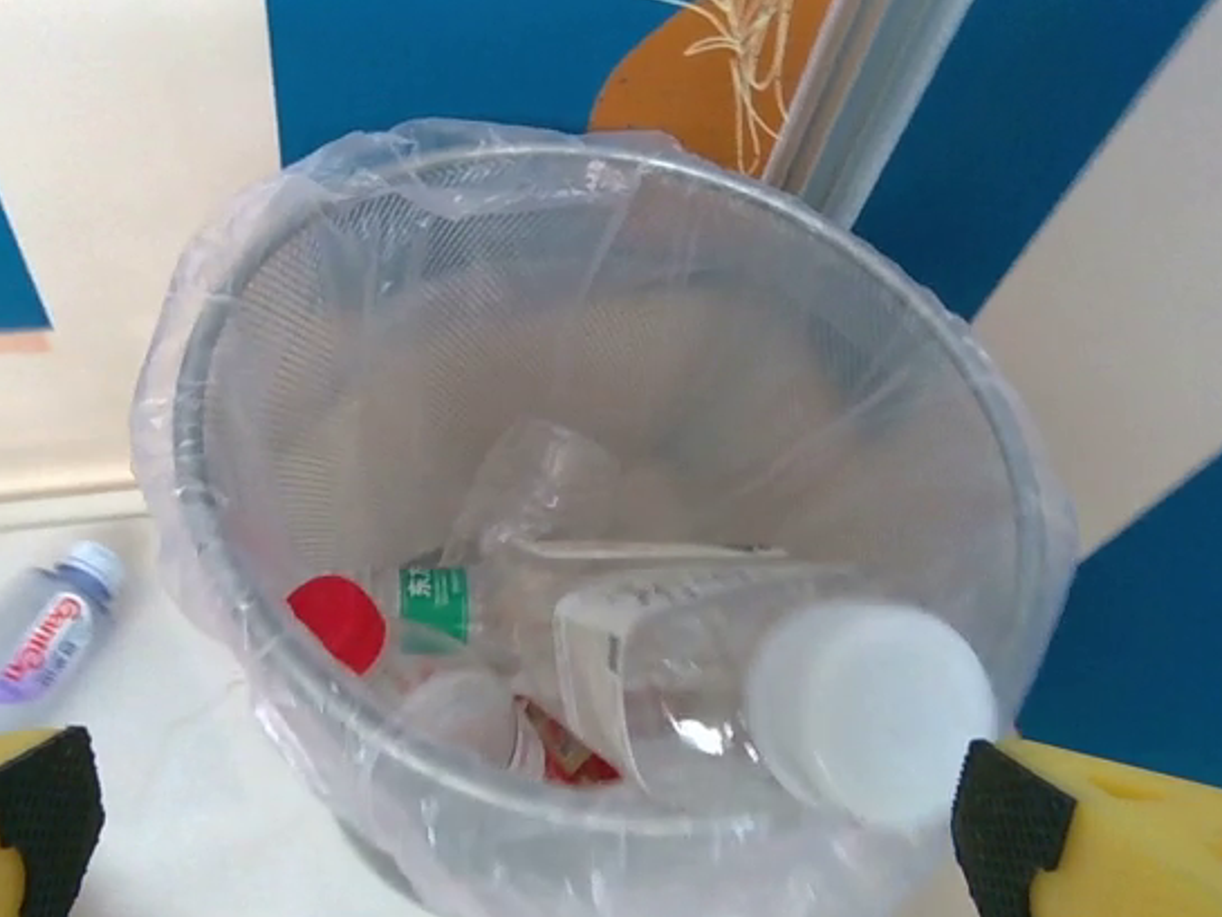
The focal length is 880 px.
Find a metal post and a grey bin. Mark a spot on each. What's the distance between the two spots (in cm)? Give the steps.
Metal post: at (902, 36), depth ≈ 38.9 cm
Grey bin: at (543, 169), depth ≈ 34.0 cm
Offset in the image plane ≈ 17.9 cm
Depth offset = 38.9 − 34.0 = 4.9 cm
Straight-line distance = √(offset in the image plane² + depth offset²) = √(17.9² + 4.9²) = 18.6 cm
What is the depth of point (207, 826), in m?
0.438
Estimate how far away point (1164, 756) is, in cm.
31.6
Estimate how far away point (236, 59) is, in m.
0.362
